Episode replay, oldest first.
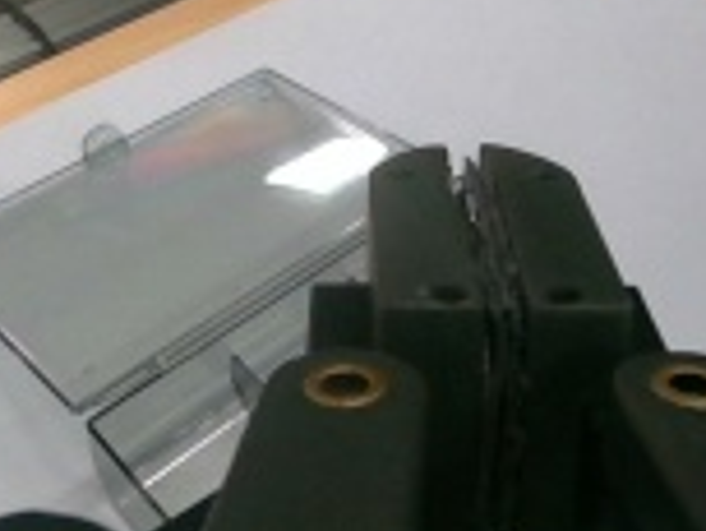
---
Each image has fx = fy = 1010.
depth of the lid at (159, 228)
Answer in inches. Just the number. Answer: 16.3
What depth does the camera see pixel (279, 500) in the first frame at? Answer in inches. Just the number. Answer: 2.6
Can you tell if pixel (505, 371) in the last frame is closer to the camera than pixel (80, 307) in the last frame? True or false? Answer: true
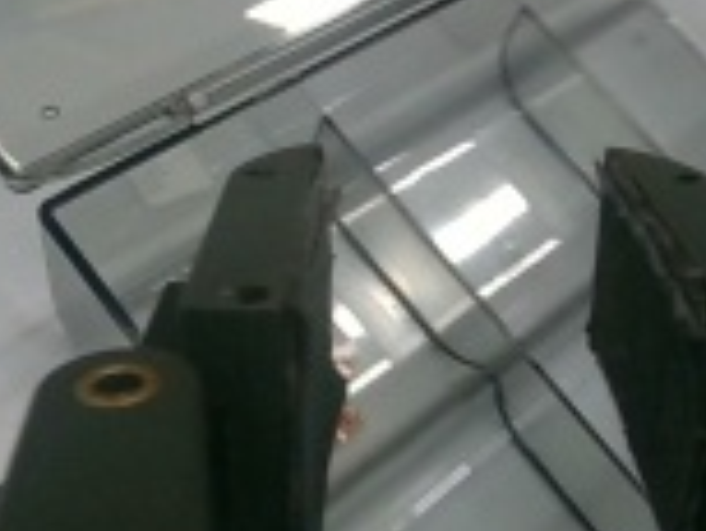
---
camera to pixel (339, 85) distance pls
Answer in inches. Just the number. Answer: 7.7
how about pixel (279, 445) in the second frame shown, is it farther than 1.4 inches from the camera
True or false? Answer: true
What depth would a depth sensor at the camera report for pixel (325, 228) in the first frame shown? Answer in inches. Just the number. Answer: 15.9
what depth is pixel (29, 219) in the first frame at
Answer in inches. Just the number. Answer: 16.4
